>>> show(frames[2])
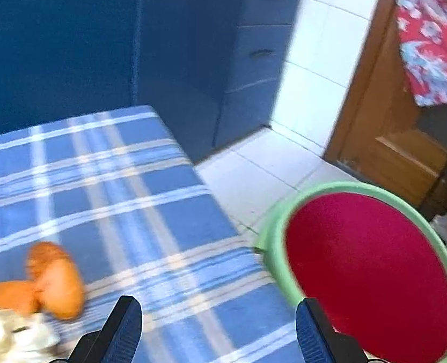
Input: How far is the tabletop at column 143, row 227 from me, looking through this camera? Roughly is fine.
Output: 259 mm
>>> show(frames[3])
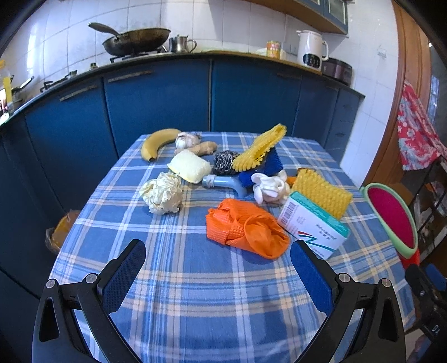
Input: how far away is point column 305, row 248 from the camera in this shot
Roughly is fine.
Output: 94 mm
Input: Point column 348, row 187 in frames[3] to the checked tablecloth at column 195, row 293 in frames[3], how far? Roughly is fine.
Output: 357 mm
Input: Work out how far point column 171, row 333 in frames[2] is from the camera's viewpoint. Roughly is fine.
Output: 195 mm
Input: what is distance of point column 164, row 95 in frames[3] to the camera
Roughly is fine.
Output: 514 mm
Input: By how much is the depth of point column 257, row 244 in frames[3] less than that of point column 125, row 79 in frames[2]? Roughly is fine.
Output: 574 mm
